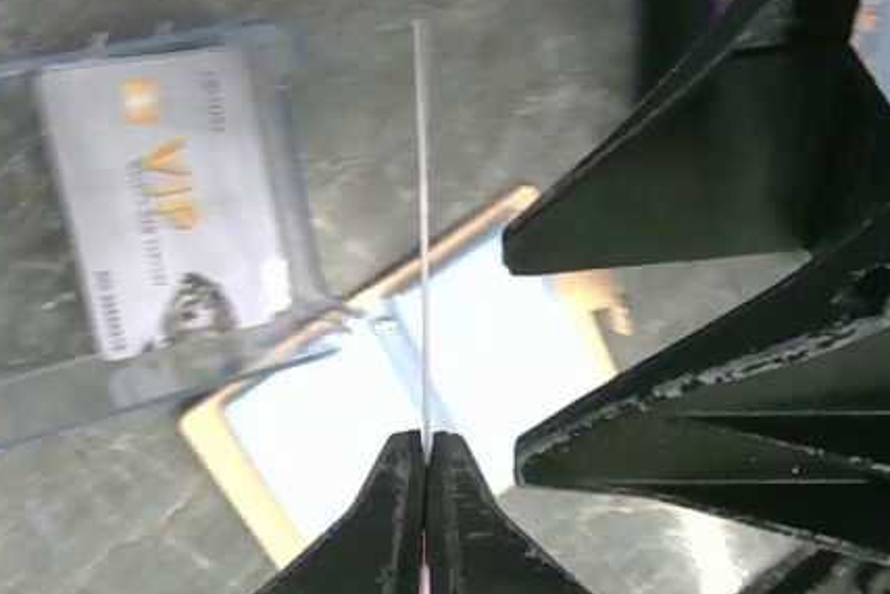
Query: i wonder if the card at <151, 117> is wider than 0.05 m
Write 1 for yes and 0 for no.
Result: 1
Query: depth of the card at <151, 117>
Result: 11.2 in.
